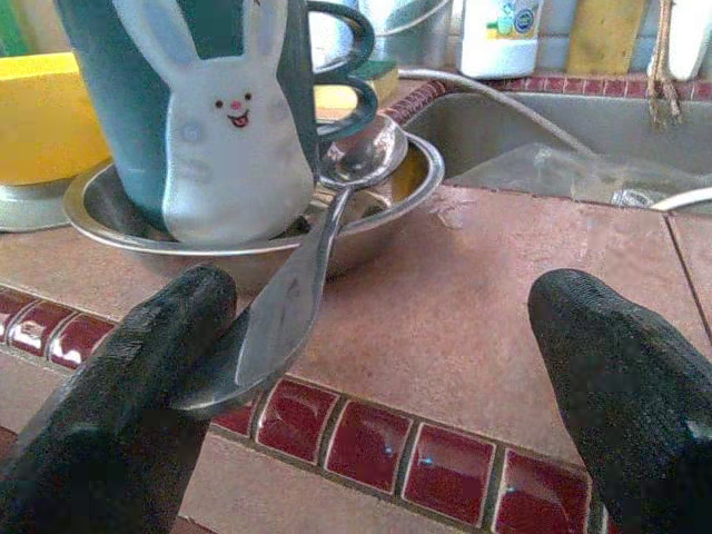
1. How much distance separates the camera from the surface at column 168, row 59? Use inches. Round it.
About 5 inches
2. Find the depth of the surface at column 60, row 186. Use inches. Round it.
About 8 inches
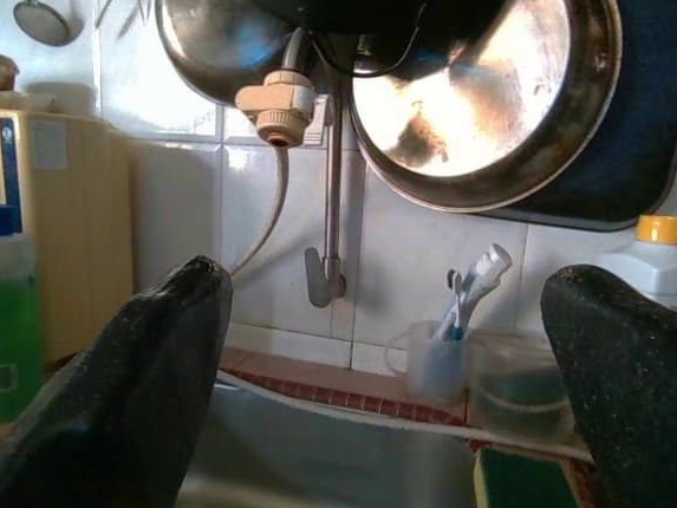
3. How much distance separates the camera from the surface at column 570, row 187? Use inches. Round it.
About 18 inches
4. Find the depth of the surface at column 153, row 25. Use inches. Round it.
About 24 inches
